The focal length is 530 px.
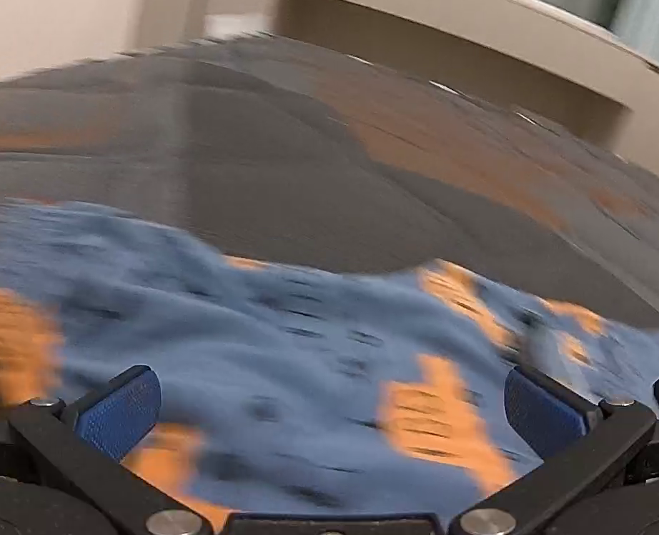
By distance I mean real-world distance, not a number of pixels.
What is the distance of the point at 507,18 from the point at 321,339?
1.794 m

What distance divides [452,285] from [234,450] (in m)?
0.210

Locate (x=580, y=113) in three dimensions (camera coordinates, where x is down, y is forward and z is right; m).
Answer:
(-0.650, 2.066, 1.076)

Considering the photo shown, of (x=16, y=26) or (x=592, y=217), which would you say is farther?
(x=16, y=26)

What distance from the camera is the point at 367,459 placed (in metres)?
0.173

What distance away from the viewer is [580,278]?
0.449m

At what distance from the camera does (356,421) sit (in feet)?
0.673

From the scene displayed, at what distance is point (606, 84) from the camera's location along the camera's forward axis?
5.569 ft

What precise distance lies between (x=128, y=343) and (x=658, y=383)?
274 millimetres

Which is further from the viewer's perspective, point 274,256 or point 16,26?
point 16,26

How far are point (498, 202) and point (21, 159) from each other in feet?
1.575

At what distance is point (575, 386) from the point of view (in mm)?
271

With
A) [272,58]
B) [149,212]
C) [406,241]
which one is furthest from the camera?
[272,58]

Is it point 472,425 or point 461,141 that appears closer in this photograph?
point 472,425

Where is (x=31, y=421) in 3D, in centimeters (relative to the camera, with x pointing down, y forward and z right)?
(2.9, 8.5, -5.5)

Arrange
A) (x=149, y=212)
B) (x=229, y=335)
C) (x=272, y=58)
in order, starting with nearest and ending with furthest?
(x=229, y=335) → (x=149, y=212) → (x=272, y=58)

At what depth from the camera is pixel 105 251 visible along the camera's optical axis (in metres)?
0.225

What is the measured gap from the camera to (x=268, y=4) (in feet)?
5.877

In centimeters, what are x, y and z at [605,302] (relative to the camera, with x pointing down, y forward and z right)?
(3.2, 42.1, 23.8)

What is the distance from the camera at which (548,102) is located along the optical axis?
2082mm

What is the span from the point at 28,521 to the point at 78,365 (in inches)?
4.92

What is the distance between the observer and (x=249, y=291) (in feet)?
0.860

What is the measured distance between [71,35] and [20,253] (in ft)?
5.759
